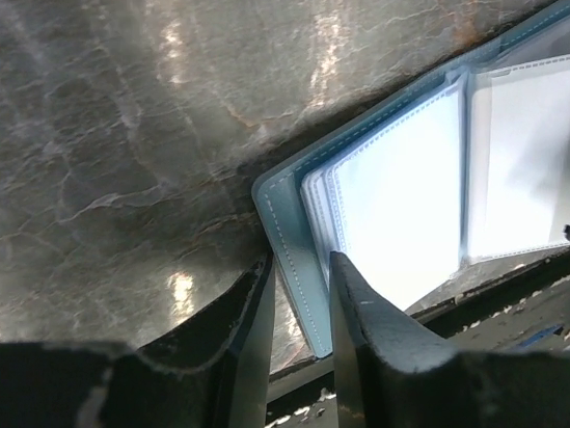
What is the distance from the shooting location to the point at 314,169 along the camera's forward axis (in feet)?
0.432

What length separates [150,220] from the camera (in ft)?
0.398

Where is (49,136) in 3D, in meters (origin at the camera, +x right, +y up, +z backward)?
(-0.050, 0.017, -0.098)

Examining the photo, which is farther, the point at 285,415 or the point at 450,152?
the point at 285,415

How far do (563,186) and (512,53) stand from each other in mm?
58

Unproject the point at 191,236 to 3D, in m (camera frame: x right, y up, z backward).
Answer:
(-0.027, -0.006, -0.131)

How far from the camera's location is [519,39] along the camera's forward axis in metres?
0.154

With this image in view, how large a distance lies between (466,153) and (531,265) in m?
0.171

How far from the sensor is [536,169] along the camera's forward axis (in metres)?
0.167

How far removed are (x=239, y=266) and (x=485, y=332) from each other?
0.706ft

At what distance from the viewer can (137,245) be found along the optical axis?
12.3 centimetres

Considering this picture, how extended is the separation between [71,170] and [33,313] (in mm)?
41

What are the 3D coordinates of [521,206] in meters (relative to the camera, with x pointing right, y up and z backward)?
(0.097, 0.003, -0.178)

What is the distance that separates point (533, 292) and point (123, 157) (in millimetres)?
293

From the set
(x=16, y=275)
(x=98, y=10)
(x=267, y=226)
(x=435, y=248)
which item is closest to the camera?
(x=98, y=10)

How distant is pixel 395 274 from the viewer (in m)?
0.178

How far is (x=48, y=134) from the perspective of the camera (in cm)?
9.8

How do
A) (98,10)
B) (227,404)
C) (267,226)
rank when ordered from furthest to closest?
(267,226) > (98,10) > (227,404)

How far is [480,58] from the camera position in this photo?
150 millimetres

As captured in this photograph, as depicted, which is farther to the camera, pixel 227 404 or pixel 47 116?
pixel 47 116

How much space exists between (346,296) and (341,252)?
0.127 feet

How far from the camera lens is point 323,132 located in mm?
135

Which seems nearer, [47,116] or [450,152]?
[47,116]
